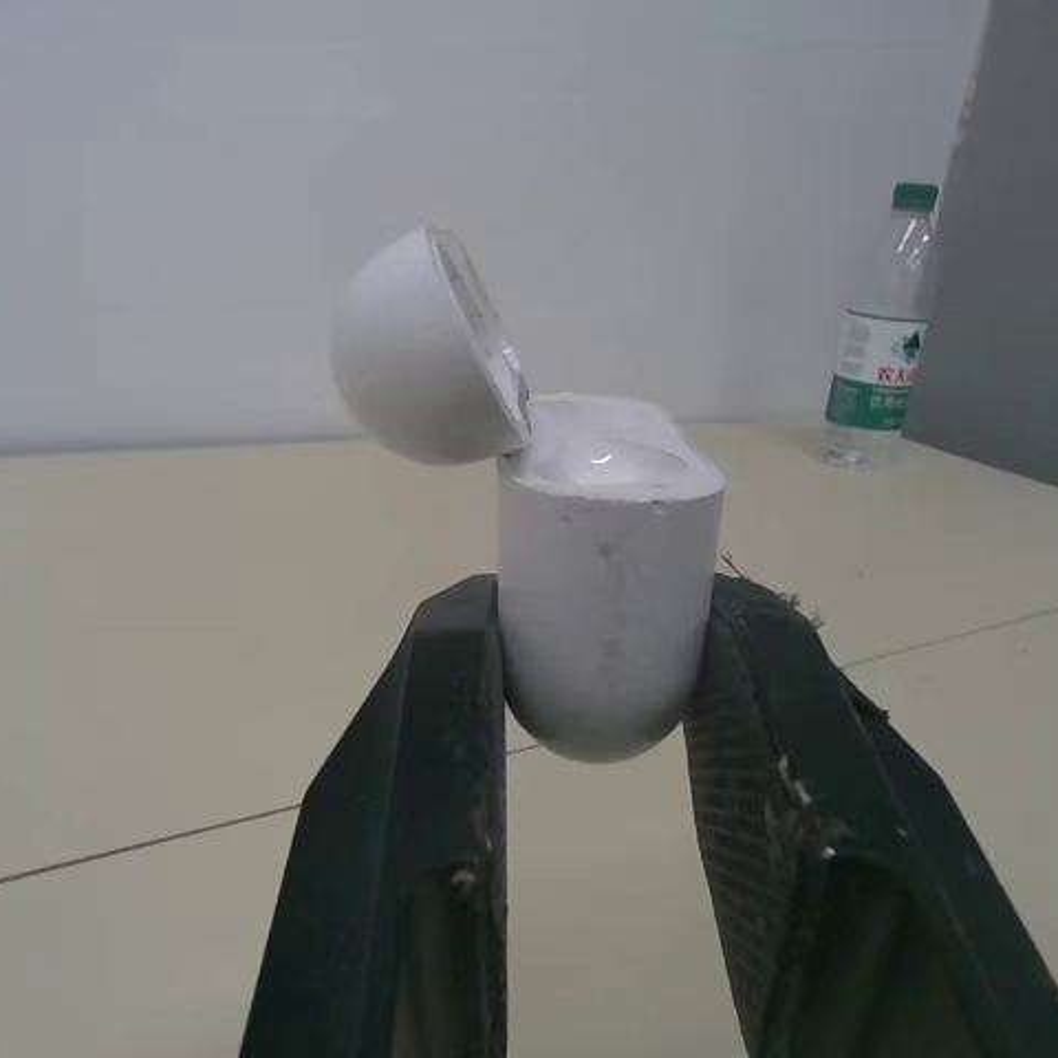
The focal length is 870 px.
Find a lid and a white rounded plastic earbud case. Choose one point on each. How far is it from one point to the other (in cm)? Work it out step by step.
Lid: at (428, 380), depth ~ 7.0 cm
White rounded plastic earbud case: at (611, 501), depth ~ 7.2 cm
Offset in the image plane ~ 1.8 cm
Depth offset = 7.2 - 7.0 = 0.2 cm
Straight-line distance = sqrt(offset in the image plane**2 + depth offset**2) = sqrt(1.8**2 + 0.2**2) = 1.8 cm
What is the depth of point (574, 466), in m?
0.077
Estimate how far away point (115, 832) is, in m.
0.252
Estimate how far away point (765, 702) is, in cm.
6.8
